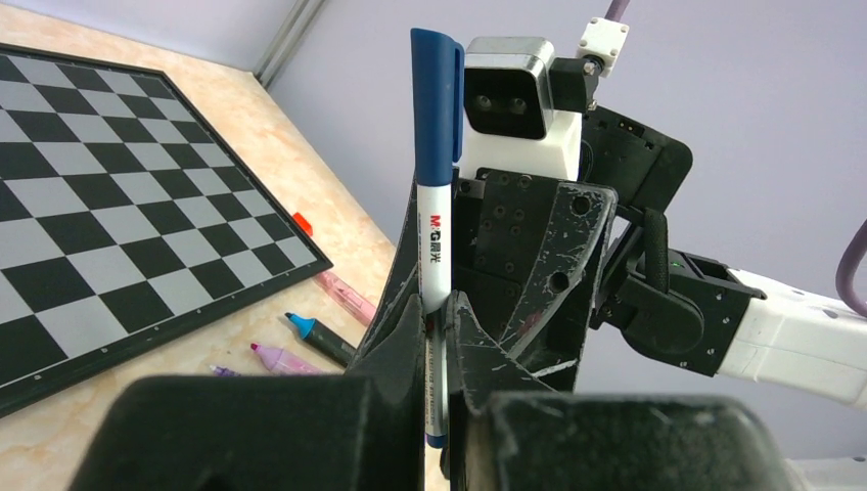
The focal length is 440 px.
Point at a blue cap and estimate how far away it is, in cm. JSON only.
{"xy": [438, 53], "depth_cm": 11.5}
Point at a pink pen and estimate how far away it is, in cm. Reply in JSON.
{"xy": [281, 362], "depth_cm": 37.4}
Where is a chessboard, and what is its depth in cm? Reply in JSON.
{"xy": [151, 240], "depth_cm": 35.5}
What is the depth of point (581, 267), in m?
0.178
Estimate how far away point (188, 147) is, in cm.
46.5
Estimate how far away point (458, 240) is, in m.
0.222
